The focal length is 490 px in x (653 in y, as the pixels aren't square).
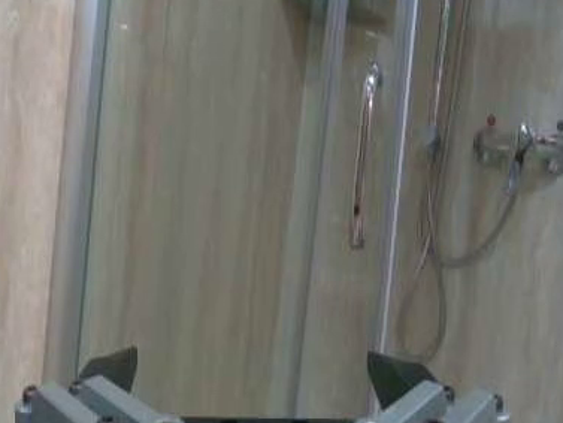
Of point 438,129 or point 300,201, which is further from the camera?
point 438,129

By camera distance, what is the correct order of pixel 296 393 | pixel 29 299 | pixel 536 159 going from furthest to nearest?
pixel 536 159, pixel 29 299, pixel 296 393

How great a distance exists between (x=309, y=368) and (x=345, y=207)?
140 mm

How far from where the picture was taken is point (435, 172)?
127.7 centimetres

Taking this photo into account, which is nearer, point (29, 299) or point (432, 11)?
point (29, 299)

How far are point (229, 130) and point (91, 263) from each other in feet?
0.826

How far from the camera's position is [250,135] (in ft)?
1.903

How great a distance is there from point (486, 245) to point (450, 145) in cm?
20.3

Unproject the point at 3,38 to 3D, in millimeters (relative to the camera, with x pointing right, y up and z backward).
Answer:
(-343, 161, -565)

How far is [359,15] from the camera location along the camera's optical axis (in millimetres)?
540

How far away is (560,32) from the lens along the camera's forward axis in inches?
47.21

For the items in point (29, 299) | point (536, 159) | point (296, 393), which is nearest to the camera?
point (296, 393)

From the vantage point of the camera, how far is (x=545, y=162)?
1.177 meters

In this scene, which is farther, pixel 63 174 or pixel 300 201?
pixel 63 174

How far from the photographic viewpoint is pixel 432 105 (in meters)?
1.275

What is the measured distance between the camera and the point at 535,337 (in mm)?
1178

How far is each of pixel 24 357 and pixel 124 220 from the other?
0.665 feet

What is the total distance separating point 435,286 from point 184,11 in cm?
88.4

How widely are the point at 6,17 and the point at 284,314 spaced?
0.435m

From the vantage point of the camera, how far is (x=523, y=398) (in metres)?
1.182

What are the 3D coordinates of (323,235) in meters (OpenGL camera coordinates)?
(0.045, -0.020, -0.544)

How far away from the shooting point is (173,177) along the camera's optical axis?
0.618 m

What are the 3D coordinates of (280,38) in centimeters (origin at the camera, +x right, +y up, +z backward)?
(-0.3, 15.2, -56.9)
